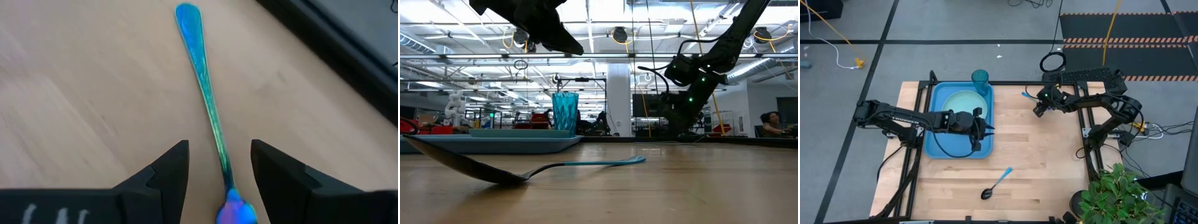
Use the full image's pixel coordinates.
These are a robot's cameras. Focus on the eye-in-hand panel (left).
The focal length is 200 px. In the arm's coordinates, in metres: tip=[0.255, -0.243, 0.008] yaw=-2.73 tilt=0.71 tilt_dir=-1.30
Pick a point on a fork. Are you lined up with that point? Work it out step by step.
Fork: at (208, 98)
Spot straight below the gripper: (217, 148)
Error right in the image ≈ -0.005 m
Error up in the image ≈ 0.028 m
Image right, in the arm's axes = (cos(yaw), sin(yaw)) = (cos(-2.73), sin(-2.73)) = (-0.916, -0.400)
Image up, in the arm's axes = (-sin(yaw), cos(yaw)) = (0.400, -0.916)
Move = error right × image right + error up × image up = -0.005 × (-0.916, -0.400) + 0.028 × (0.400, -0.916) = (0.016, -0.024) m
Goal = tip + move = (0.255, -0.243) + (0.016, -0.024) = (0.271, -0.267) m
Length of the move = √(0.016² + (-0.024)²) = 0.029 m
Lined up (within 0.02 m)? 0.029 ≥ 0.02, so no
